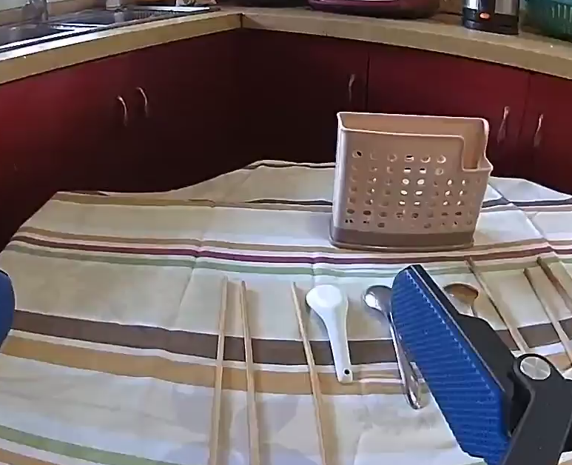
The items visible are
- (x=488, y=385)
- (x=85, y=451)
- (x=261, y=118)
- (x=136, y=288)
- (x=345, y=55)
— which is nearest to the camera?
(x=488, y=385)

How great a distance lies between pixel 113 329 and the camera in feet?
1.332

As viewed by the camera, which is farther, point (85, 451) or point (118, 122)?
point (118, 122)

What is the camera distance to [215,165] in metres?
1.184

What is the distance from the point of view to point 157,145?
38.18 inches

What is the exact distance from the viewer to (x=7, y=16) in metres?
1.027

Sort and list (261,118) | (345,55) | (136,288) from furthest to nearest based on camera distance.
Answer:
(261,118) → (345,55) → (136,288)

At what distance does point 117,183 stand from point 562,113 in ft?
3.075

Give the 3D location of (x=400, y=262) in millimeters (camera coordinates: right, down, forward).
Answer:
(134, 38, 524)

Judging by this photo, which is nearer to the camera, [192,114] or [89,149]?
[89,149]

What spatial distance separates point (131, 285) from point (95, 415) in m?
0.169

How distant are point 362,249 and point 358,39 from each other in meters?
0.604

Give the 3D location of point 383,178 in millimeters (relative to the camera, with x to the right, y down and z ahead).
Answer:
(108, -57, 494)

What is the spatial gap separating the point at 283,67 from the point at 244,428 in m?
0.941

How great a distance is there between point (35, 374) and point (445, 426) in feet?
1.139

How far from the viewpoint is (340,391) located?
14.54 inches

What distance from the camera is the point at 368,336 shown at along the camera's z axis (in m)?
0.423

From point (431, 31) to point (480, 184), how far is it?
51.2 cm

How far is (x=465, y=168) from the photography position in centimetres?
53.6

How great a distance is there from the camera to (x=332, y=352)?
40.2 centimetres

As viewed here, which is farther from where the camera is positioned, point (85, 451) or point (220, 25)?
point (220, 25)

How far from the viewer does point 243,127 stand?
124.1cm

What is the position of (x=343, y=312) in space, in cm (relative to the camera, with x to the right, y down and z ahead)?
(5.6, 7.6, 42.6)
